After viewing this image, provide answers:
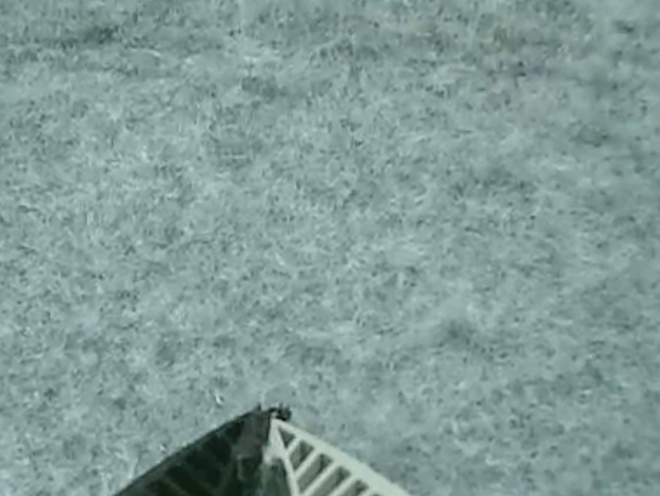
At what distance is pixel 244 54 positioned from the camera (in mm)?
176

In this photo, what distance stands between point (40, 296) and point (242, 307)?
4.7 cm

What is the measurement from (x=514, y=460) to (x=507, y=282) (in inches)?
1.30

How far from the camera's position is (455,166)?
15.9 cm

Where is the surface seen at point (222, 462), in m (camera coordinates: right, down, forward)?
(-0.016, 0.032, 0.115)

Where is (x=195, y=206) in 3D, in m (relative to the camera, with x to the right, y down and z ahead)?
(-0.029, -0.009, 0.168)

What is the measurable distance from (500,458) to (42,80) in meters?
0.13

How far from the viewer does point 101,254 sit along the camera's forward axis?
169mm

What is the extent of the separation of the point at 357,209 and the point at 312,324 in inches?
0.99

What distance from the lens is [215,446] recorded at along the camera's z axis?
119 millimetres

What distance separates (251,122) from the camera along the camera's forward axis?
0.17 m

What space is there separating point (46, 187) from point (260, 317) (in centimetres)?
6.1

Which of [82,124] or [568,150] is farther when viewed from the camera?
[82,124]

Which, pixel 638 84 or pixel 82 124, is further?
pixel 82 124

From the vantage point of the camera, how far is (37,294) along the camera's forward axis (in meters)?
0.17

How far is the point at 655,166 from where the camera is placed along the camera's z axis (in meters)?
0.15

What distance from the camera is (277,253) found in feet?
0.53

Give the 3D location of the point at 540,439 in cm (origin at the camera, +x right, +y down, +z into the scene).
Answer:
(3.8, 3.4, 14.1)

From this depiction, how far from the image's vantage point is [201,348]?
0.519 feet

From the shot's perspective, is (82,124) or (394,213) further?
(82,124)

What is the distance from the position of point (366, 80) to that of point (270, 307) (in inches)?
2.03
